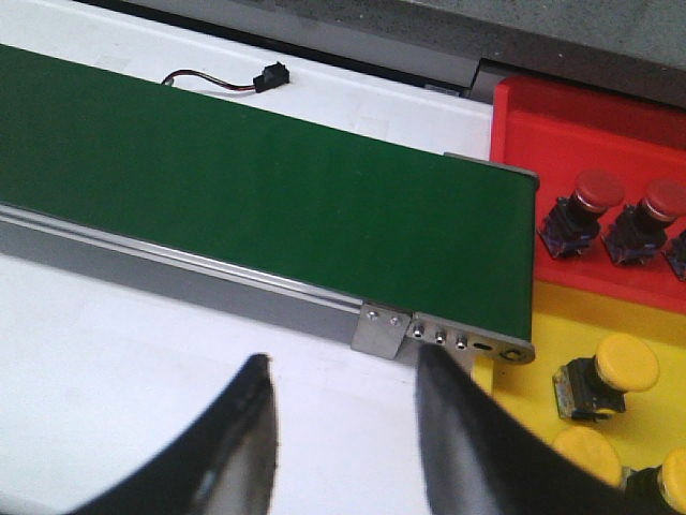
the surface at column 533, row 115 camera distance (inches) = 22
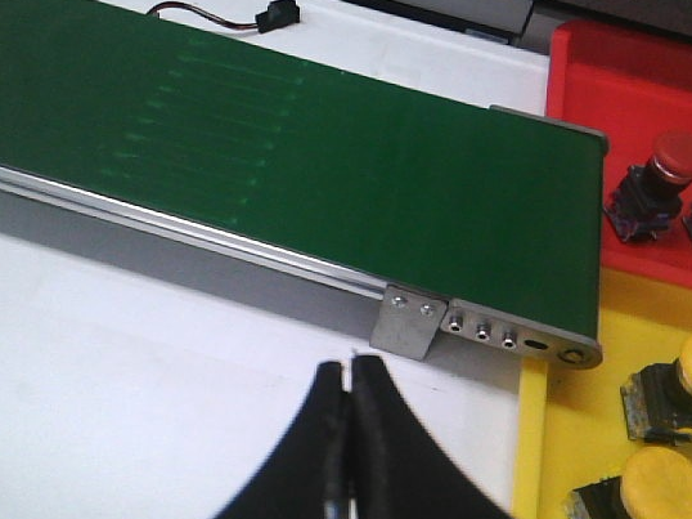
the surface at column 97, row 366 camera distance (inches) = 14
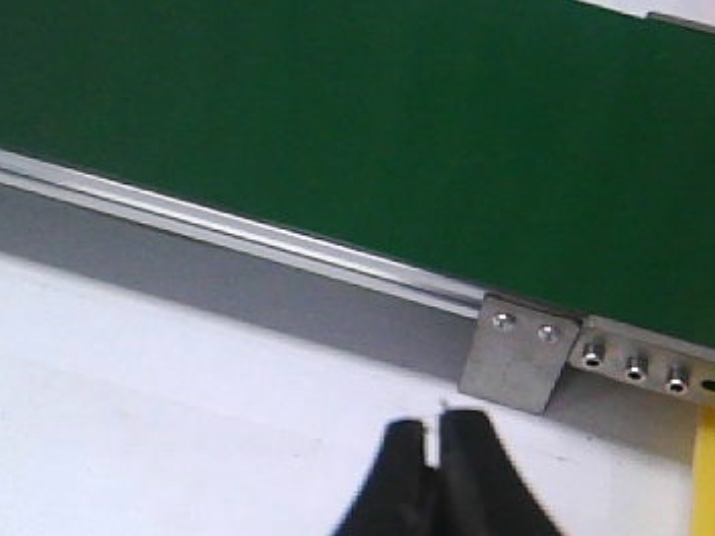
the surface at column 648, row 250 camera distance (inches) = 13
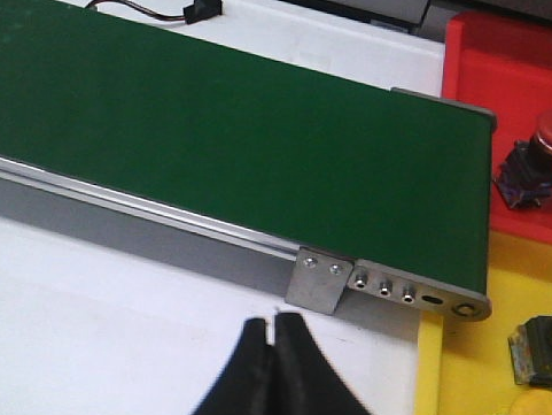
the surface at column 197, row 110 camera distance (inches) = 15
